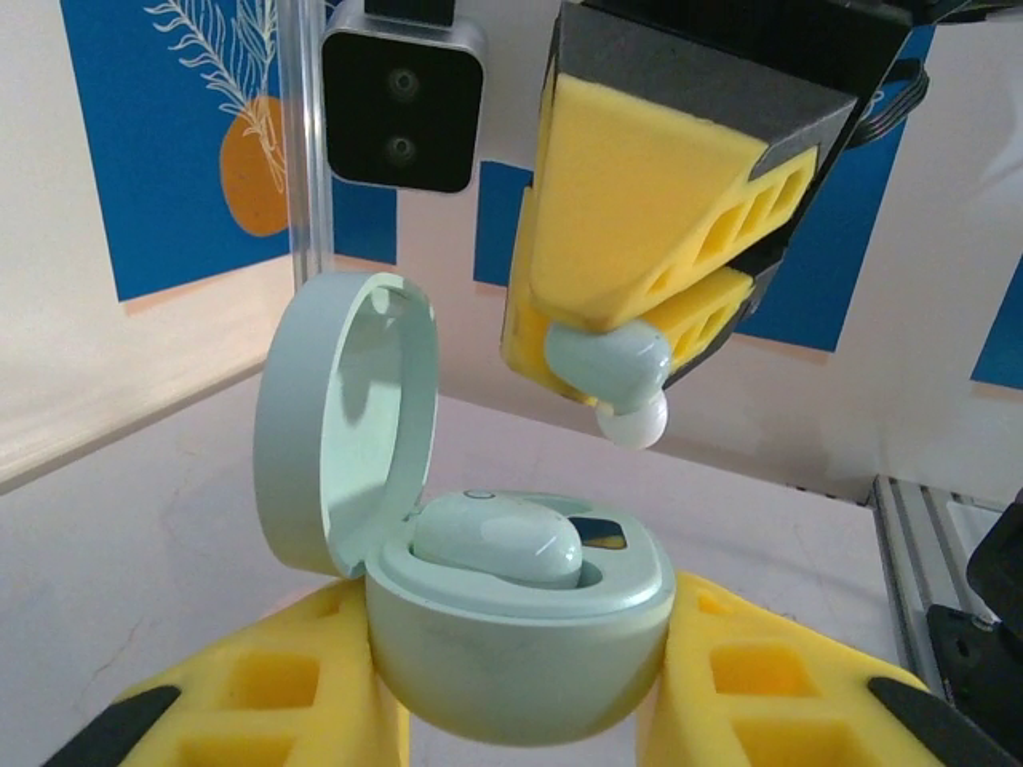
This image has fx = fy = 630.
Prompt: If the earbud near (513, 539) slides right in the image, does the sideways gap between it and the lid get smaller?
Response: no

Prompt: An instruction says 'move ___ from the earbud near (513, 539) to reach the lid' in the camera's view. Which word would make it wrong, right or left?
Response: right

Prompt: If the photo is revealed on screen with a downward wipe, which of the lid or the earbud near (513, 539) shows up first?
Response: the lid

